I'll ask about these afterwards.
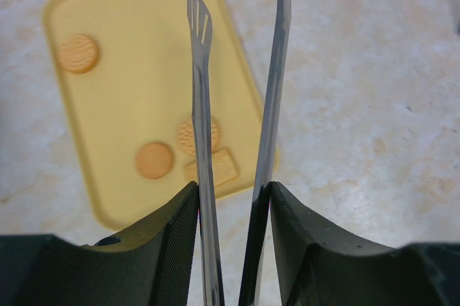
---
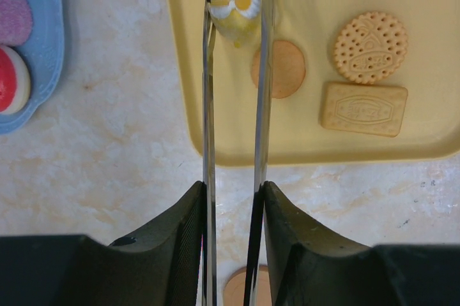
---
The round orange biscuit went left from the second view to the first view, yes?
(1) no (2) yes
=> 2
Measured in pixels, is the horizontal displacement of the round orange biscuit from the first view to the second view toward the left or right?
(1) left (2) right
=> 2
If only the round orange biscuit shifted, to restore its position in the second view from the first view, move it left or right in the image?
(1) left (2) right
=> 2
